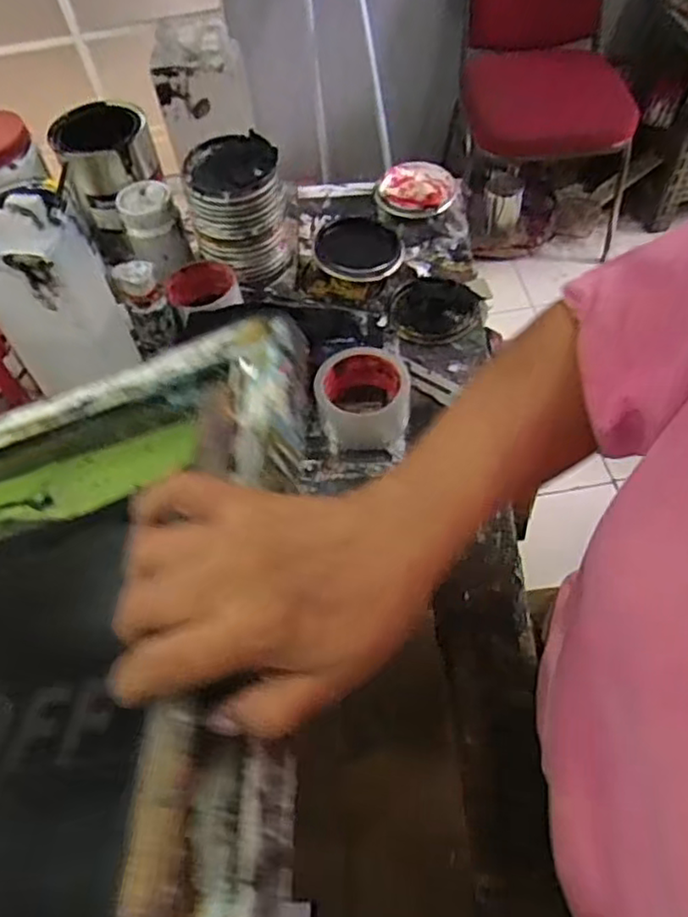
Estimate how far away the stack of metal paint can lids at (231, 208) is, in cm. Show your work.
Opposite edges: (225, 135), (250, 286)
Physical span ≈ 17.1 cm
Span in pixels = √((250 - 225)² + (286 - 135)²) = 153 px
Focal length ≈ 660 px
Distance from the camera = focal length · physical span / span in pixels = 660 · 17.1 / 153 = 73.8 cm
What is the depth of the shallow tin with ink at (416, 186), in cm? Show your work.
Opposite edges: (375, 190), (457, 190)
Physical span ≈ 10.9 cm
Span in pixels = 457 - 375 = 82 px
Distance from the camera = focal length · physical span / span in pixels = 660 · 10.9 / 82 = 87.7 cm
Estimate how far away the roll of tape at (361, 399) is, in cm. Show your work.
Opposite edges: (361, 347), (361, 452)
Physical span ≈ 10.4 cm
Span in pixels = 452 - 347 = 105 px
Distance from the camera = focal length · physical span / span in pixels = 660 · 10.4 / 105 = 65.4 cm
